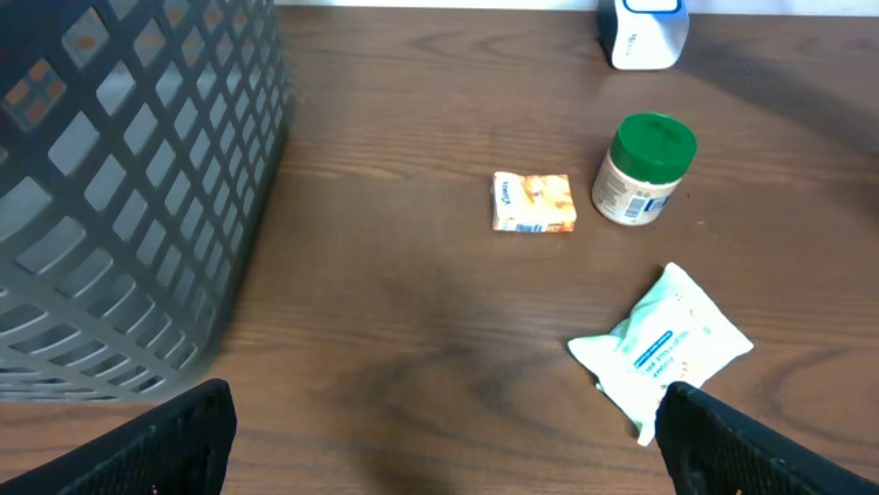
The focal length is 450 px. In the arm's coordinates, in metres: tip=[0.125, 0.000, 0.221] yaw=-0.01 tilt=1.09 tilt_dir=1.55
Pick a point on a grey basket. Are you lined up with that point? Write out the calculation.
Grey basket: pixel (144, 112)
Spot straight below the gripper: below the image
Error right in the image ≈ -0.145 m
Error up in the image ≈ 0.151 m
Image right, in the arm's axes = (cos(yaw), sin(yaw)) = (cos(-0.01), sin(-0.01)) = (1.000, -0.010)
Image up, in the arm's axes = (-sin(yaw), cos(yaw)) = (0.010, 1.000)
Move = error right × image right + error up × image up = -0.145 × (1.000, -0.010) + 0.151 × (0.010, 1.000) = (-0.143, 0.152) m
New position = tip + move = (0.125, 0.000) + (-0.143, 0.152) = (-0.018, 0.152) m
Length of the move = √((-0.143)² + 0.152²) = 0.209 m
Lined up (within 0.02 m)? 0.209 ≥ 0.02, so no
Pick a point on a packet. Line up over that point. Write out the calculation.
Packet: pixel (676, 341)
Spot straight below the gripper: below the image
Error right in the image ≈ 0.176 m
Error up in the image ≈ 0.110 m
Image right, in the arm's axes = (cos(yaw), sin(yaw)) = (cos(-0.01), sin(-0.01)) = (1.000, -0.010)
Image up, in the arm's axes = (-sin(yaw), cos(yaw)) = (0.010, 1.000)
Move = error right × image right + error up × image up = 0.176 × (1.000, -0.010) + 0.110 × (0.010, 1.000) = (0.177, 0.108) m
New position = tip + move = (0.125, 0.000) + (0.177, 0.108) = (0.302, 0.108) m
Length of the move = √(0.177² + 0.108²) = 0.207 m
Lined up before the move (within 0.02 m)? 0.207 ≥ 0.02, so no
